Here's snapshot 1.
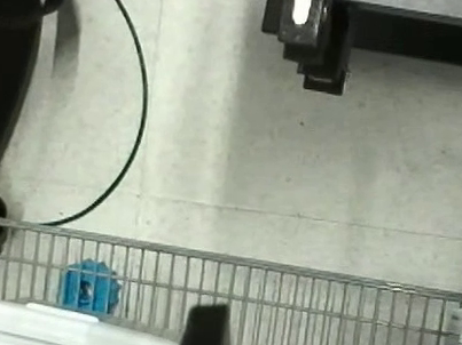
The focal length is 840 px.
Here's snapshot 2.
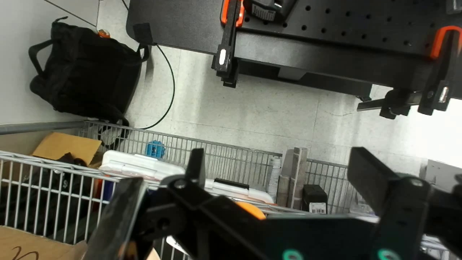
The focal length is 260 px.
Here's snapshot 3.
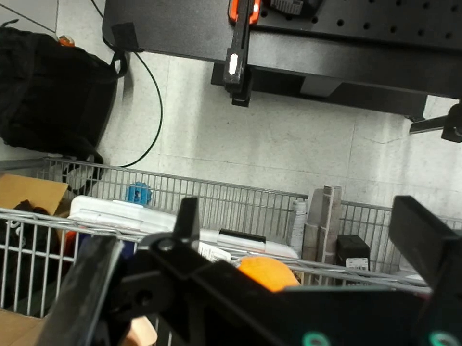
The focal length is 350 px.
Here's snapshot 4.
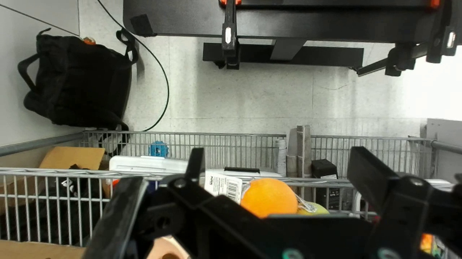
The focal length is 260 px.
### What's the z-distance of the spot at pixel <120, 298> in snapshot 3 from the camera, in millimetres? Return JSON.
{"answer_mm": 109}

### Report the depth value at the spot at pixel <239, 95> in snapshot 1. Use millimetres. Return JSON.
{"answer_mm": 1192}

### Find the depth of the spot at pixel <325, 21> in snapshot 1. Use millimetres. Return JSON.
{"answer_mm": 366}

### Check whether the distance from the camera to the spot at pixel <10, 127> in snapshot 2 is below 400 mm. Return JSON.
{"answer": false}

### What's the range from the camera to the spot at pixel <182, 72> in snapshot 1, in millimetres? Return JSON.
{"answer_mm": 1213}

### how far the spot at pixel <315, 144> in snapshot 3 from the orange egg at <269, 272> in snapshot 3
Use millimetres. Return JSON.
{"answer_mm": 796}

